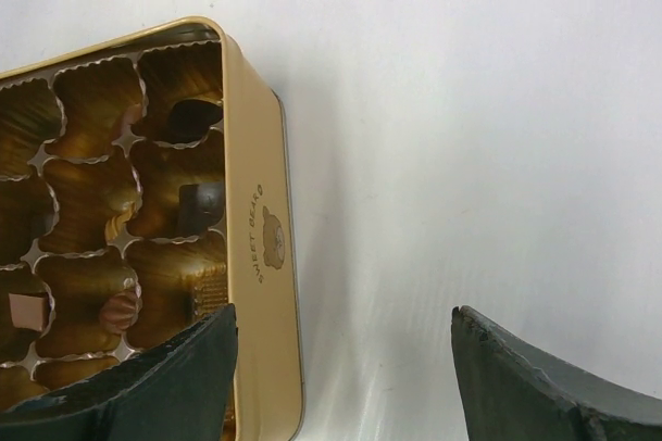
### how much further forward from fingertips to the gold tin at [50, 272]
Approximately 4.5cm.

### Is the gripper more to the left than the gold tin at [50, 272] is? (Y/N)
N.

